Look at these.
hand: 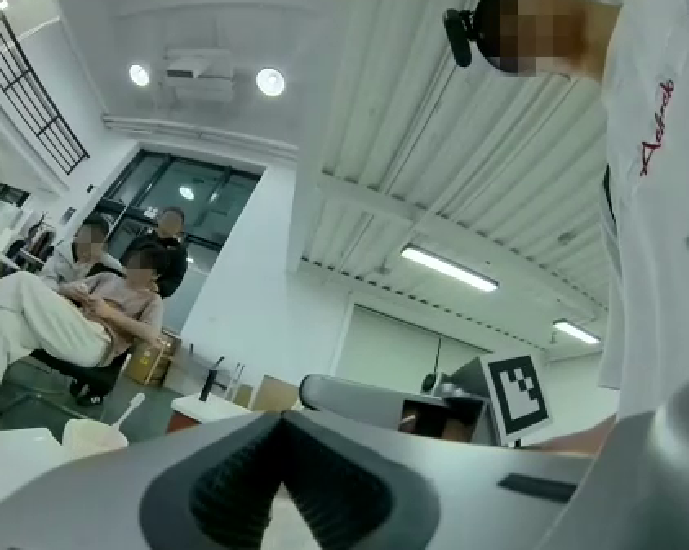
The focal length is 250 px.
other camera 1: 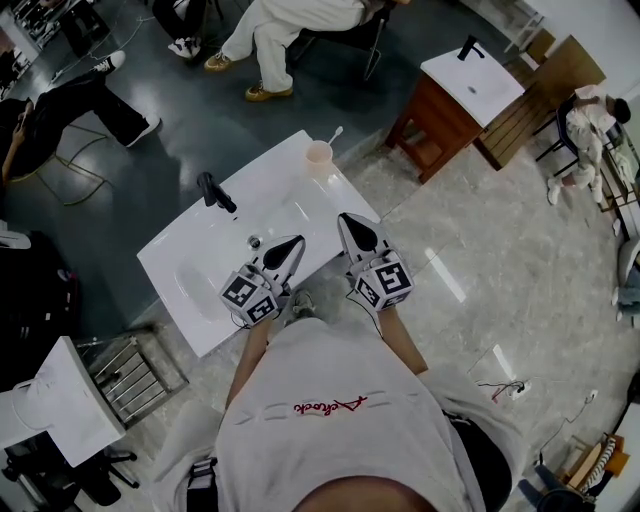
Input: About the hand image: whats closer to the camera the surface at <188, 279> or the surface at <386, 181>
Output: the surface at <386, 181>
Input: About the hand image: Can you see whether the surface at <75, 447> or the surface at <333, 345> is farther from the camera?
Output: the surface at <333, 345>
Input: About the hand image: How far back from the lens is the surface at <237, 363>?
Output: roughly 2.84 meters
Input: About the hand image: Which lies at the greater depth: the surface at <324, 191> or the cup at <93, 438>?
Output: the surface at <324, 191>
